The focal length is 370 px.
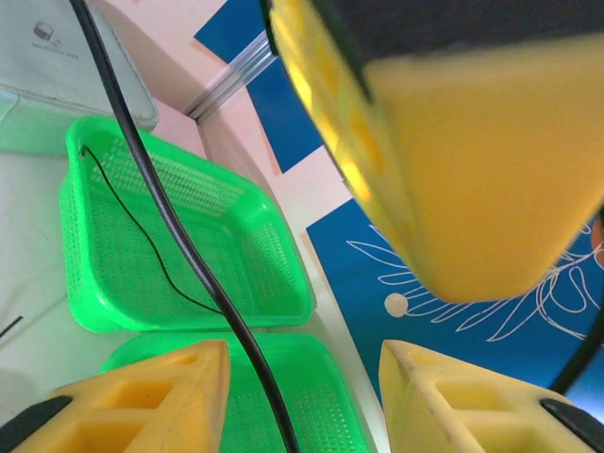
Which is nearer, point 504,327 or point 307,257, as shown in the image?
point 504,327

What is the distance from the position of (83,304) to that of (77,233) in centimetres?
6.5

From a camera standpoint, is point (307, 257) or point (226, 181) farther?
point (307, 257)

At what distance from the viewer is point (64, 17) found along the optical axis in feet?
1.592

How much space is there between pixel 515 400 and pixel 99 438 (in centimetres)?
7.1

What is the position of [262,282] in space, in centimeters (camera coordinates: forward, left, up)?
(63.8, 6.4, -9.6)

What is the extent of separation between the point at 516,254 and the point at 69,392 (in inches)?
3.07

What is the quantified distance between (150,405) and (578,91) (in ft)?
0.280

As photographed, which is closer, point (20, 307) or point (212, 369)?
point (212, 369)

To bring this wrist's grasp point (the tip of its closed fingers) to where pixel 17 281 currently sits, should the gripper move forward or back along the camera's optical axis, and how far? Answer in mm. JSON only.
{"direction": "forward", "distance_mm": 260}

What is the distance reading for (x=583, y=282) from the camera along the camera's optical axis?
0.441m

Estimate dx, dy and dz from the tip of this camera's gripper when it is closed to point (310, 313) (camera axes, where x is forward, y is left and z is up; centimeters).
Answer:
(48.4, -1.6, -10.2)

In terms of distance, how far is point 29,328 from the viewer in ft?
1.116

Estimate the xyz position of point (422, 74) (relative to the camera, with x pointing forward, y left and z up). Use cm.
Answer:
(3.8, -1.2, 1.6)

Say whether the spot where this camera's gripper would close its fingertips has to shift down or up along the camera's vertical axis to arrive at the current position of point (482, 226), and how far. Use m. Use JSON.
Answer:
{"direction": "up", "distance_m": 0.034}

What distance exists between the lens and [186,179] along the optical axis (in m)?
0.557

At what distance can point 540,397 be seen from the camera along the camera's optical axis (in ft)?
0.212

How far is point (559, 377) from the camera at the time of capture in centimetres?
43.5

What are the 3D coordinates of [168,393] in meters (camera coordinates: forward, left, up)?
(0.071, 0.026, -0.032)

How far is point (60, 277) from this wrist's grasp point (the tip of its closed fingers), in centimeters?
39.1

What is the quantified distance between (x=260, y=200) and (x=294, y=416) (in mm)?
354

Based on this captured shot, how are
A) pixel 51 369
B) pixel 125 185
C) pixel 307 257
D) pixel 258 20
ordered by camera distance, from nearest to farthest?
1. pixel 51 369
2. pixel 125 185
3. pixel 307 257
4. pixel 258 20

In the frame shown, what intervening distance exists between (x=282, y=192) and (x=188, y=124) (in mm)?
271

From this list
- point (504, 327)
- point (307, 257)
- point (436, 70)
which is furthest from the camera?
point (307, 257)

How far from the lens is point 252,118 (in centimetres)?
79.0

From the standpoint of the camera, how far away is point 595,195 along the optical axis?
0.145 feet

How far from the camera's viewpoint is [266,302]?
0.623 meters
